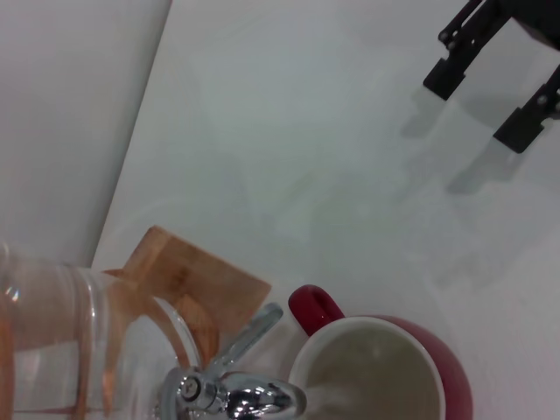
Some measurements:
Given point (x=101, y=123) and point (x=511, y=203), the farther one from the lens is point (x=101, y=123).
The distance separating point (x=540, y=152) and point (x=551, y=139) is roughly 10 millimetres.
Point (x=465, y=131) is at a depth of 330 millimetres.
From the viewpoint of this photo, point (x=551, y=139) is 315 millimetres away.
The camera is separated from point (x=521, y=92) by 329 millimetres.
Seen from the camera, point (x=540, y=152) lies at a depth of 316 millimetres.
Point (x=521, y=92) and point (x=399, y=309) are 153 millimetres apart.
